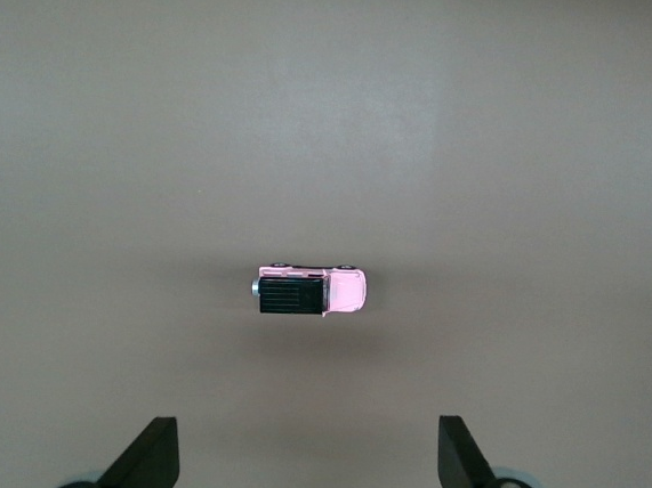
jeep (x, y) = (x=310, y=291)
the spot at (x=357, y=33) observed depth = 0.501 m.
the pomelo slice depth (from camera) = Pomelo slice not visible.
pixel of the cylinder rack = Cylinder rack not visible.
